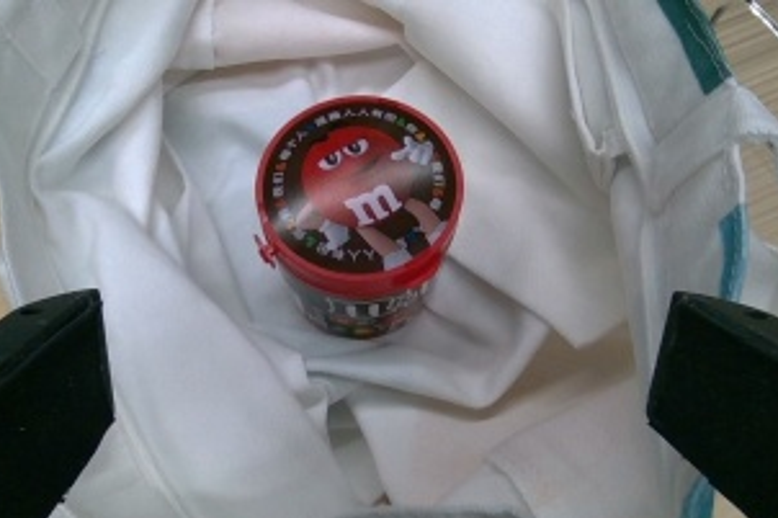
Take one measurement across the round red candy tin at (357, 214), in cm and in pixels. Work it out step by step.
Real size ~ 6.3 cm
Edges: (260, 168), (444, 255)
Size in pixels = sqrt((444 - 260)**2 + (255 - 168)**2) = 204 px
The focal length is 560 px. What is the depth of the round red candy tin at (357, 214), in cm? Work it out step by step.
Distance from the camera = focal length * real size / size in pixels = 560 * 6.3 / 204 = 17.3 cm
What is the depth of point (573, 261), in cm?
21.7
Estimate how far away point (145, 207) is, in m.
0.213
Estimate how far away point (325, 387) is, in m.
0.187
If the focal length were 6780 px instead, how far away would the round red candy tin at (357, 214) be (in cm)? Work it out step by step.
Distance from the camera = focal length * real size / size in pixels = 6780 * 6.3 / 204 = 209.4 cm
